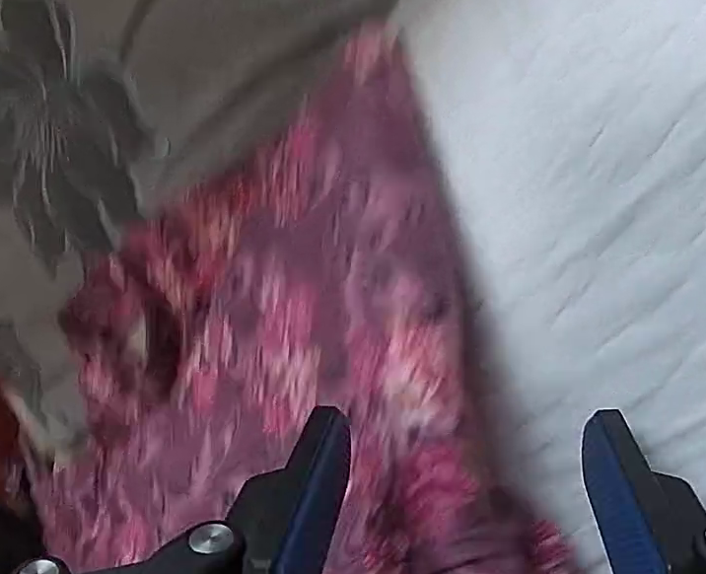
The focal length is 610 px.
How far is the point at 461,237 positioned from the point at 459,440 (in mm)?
66

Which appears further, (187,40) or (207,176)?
(207,176)

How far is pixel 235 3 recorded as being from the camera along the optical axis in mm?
235

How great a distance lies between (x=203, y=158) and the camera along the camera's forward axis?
0.935ft

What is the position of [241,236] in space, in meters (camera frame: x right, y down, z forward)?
(-0.052, -0.023, 0.277)

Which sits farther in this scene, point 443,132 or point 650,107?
point 443,132

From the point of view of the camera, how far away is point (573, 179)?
0.456 feet

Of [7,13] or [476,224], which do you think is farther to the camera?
[7,13]

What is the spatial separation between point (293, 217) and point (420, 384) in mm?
97

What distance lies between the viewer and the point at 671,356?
10.8 cm

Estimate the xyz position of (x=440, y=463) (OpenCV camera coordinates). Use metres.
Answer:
(0.018, 0.038, 0.127)

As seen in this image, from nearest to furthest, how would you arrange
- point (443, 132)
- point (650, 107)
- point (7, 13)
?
point (650, 107) < point (443, 132) < point (7, 13)

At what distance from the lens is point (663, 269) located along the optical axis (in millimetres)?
113

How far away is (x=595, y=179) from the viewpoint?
13.3 cm

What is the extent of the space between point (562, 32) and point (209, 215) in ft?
0.629

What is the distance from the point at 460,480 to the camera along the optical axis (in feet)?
0.399

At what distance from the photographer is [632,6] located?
0.131m

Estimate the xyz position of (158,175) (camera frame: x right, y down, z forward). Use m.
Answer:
(-0.101, -0.055, 0.295)

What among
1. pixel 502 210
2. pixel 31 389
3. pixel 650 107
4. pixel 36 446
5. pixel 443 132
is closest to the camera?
pixel 650 107

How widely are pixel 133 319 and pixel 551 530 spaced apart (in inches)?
10.83

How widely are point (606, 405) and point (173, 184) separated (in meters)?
0.242

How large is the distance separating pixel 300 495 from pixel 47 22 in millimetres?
272

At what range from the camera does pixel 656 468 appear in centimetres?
10.6
